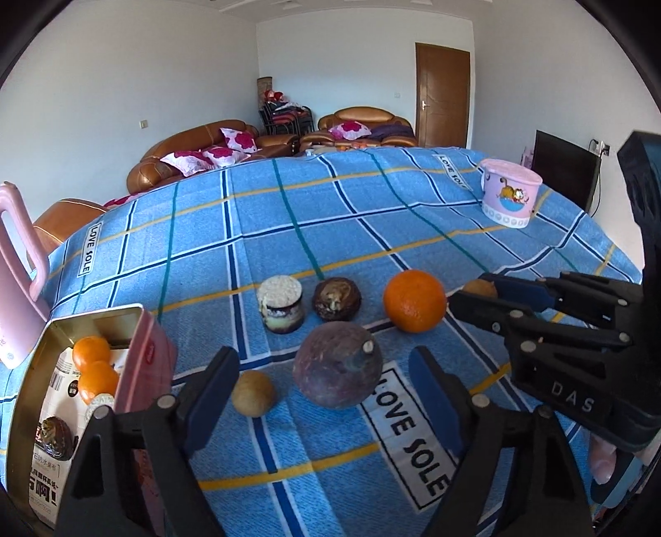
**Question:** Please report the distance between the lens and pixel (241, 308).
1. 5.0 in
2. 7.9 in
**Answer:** 2

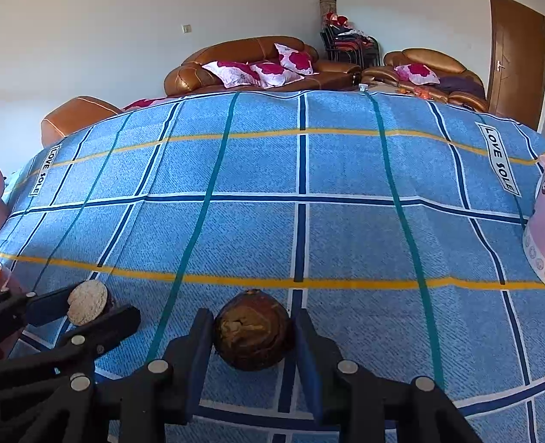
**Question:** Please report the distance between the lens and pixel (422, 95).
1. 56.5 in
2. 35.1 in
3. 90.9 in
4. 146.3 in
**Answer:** 1

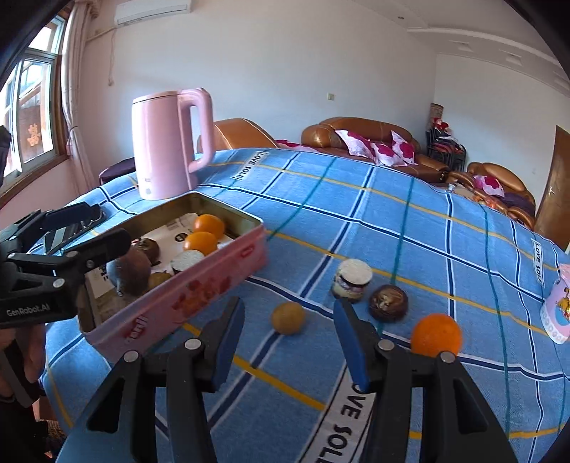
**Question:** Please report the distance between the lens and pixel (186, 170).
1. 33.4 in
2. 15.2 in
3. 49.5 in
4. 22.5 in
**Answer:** 2

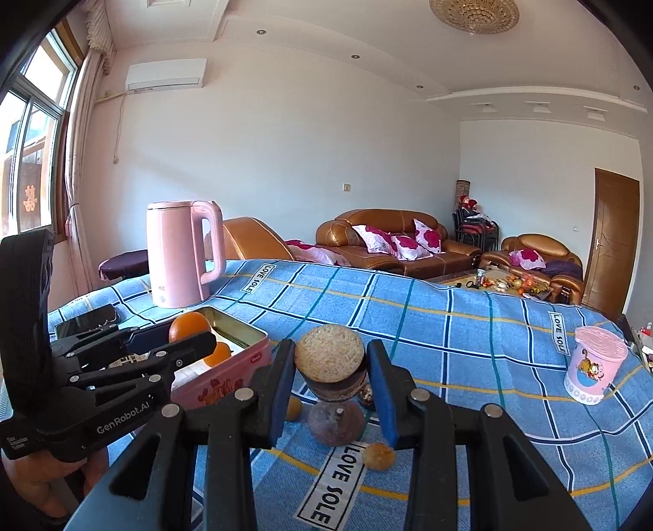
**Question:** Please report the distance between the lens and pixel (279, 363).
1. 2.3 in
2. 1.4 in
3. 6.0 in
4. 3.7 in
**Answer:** 4

